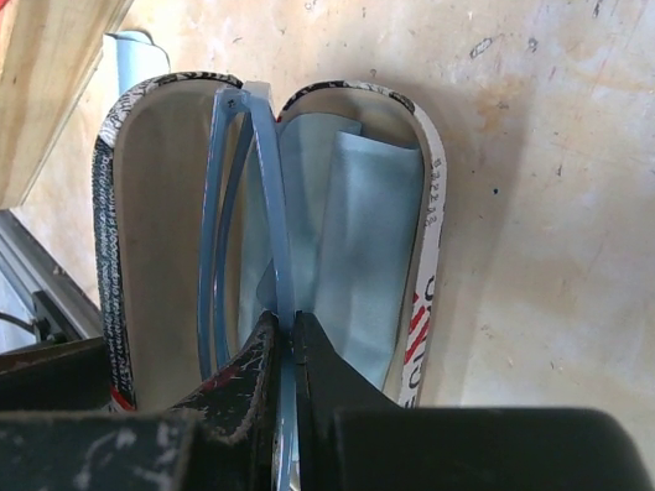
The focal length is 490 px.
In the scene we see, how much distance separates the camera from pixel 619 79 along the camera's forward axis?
0.106 metres

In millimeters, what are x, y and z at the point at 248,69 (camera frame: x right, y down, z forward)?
(-31, -69, 191)

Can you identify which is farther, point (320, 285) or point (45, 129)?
point (45, 129)

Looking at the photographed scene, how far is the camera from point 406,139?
5.08 inches

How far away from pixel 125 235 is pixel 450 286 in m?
0.093

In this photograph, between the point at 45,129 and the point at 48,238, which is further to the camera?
the point at 48,238

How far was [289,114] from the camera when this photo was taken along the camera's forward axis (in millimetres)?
146

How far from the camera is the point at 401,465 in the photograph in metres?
0.032

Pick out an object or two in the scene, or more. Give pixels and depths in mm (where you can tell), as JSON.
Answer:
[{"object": "slim greyish-blue sunglasses", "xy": [270, 179], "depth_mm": 129}, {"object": "patterned glasses case", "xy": [114, 226]}, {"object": "folded light-blue cloth", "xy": [368, 239], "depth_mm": 140}]

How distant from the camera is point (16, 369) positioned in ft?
0.433

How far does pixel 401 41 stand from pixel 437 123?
26 mm

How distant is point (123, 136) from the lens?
0.373 feet

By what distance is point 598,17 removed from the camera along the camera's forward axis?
0.107 m

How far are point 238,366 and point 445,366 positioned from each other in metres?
0.080

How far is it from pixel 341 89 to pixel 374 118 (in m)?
0.012

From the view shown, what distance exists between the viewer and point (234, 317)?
0.529ft

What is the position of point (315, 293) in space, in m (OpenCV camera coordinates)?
(-0.004, 0.015, 0.149)

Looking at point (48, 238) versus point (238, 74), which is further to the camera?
point (48, 238)
